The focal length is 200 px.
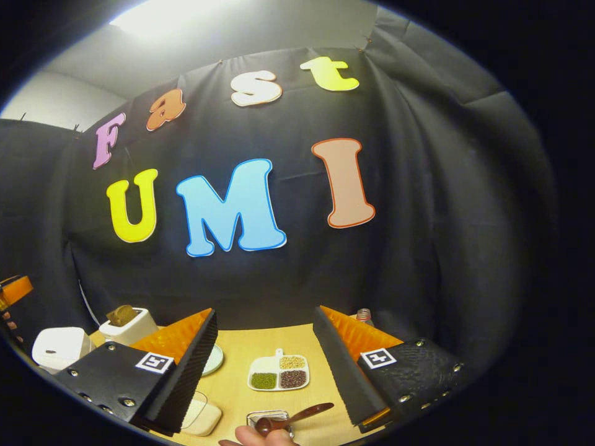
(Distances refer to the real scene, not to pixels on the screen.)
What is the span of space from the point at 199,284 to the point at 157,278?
19.9cm

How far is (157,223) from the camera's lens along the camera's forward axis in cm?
60.2

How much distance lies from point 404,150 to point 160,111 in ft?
3.236

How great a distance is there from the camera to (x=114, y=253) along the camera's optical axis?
0.588 meters

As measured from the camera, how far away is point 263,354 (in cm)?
48.9

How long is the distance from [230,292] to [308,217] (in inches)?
15.30

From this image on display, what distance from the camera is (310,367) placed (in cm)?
41.5

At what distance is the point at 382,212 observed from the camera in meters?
0.602

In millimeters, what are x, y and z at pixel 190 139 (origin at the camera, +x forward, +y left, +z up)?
(594, 376, 358)

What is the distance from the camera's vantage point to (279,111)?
0.591 metres

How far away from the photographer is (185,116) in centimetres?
58.9

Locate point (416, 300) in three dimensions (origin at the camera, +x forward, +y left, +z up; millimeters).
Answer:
(564, -437, -296)

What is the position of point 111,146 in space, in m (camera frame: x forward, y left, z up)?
(0.571, 0.865, 0.443)

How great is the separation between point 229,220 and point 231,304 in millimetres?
340

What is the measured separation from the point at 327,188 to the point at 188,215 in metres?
0.467

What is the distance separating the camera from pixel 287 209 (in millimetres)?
593

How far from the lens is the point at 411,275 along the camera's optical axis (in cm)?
58.0

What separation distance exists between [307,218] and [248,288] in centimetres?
32.3
